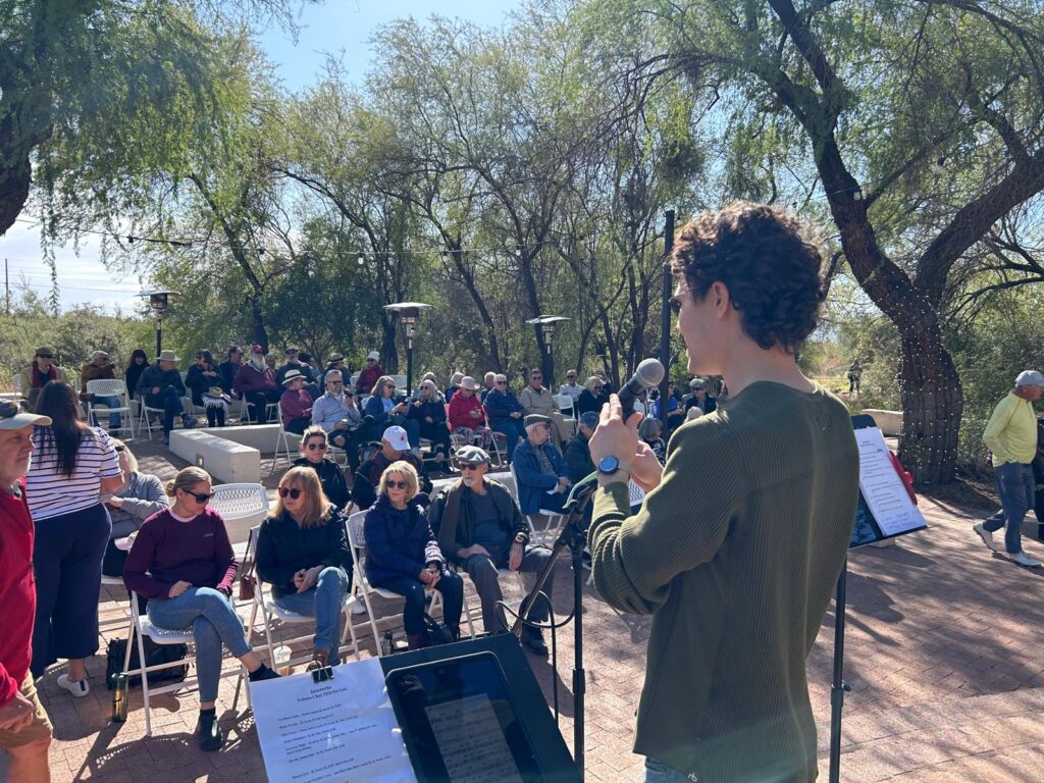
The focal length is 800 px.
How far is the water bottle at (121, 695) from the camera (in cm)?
410.2
